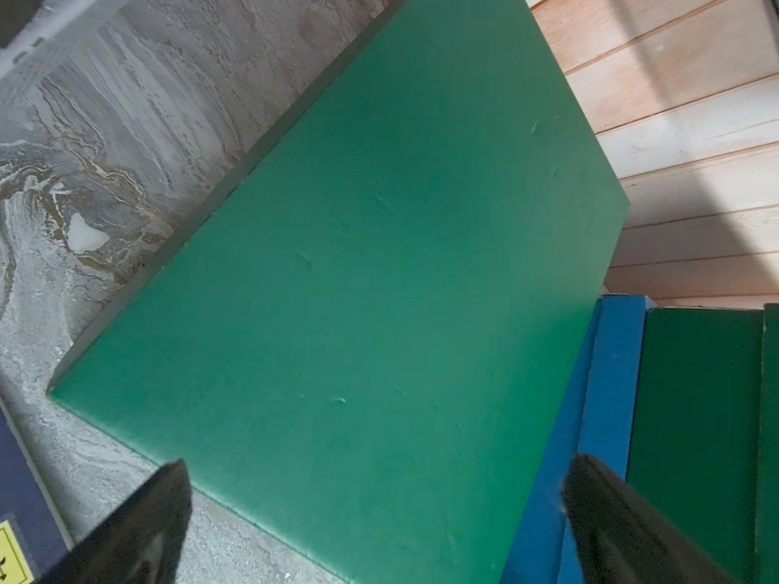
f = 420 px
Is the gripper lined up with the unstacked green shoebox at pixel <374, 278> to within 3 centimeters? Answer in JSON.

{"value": true}

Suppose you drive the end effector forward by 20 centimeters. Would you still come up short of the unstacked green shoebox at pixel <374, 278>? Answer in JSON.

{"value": false}

